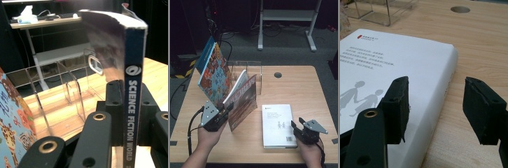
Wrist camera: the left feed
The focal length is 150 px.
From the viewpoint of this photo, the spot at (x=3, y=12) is 1.36 m away.
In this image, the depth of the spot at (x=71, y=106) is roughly 0.44 m.
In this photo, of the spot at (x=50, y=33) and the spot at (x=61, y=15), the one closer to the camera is the spot at (x=61, y=15).
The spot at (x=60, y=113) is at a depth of 0.43 m.
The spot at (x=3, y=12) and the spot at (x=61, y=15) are 0.53 m apart.
